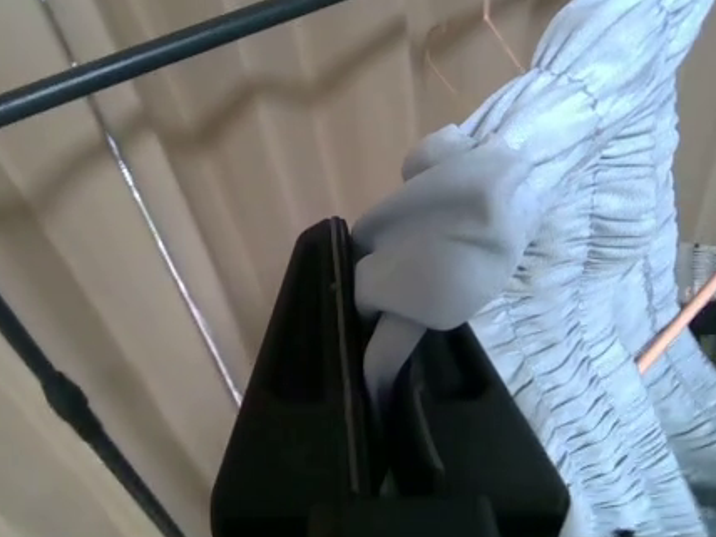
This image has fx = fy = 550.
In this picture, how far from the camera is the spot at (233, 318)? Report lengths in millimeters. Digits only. 760
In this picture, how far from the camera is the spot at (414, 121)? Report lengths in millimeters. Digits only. 732
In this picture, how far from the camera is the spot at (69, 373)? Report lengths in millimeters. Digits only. 707
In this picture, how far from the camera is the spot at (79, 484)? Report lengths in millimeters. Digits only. 865
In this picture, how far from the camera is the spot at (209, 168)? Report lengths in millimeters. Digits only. 688
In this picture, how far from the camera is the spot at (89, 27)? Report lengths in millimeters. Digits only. 478
